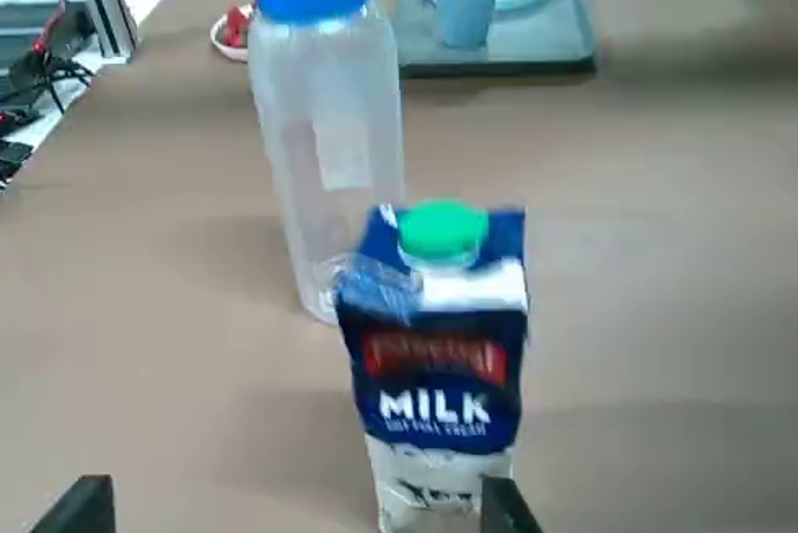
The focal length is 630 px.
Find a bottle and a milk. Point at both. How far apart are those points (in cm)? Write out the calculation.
Bottle: at (328, 140), depth ≈ 38.2 cm
Milk: at (438, 385), depth ≈ 26.2 cm
Difference in the image plane ≈ 13.6 cm
Depth difference = 38.2 − 26.2 = 12.0 cm
Distance = √(difference in the image plane² + depth difference²) = √(13.6² + 12.0²) = 18.1 cm
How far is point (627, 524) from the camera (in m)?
0.353
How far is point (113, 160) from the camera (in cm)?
70.7
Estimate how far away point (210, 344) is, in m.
0.489
